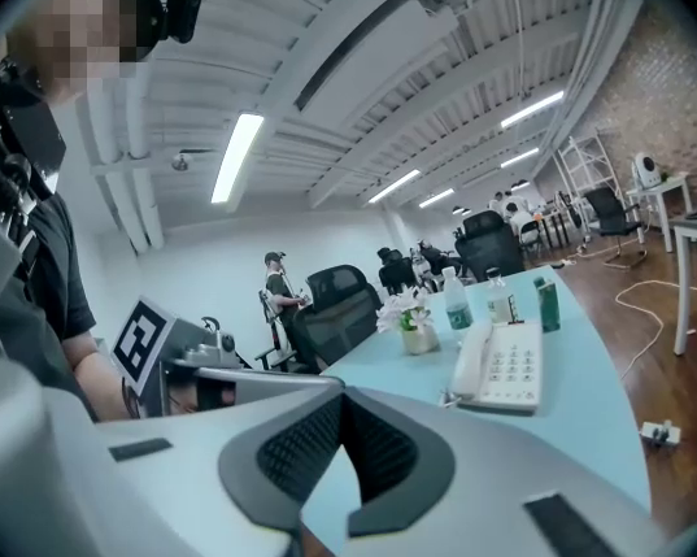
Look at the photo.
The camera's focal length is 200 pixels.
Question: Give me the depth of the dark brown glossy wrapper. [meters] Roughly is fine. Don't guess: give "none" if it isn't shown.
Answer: none

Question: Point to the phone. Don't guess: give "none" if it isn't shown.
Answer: (x=502, y=364)

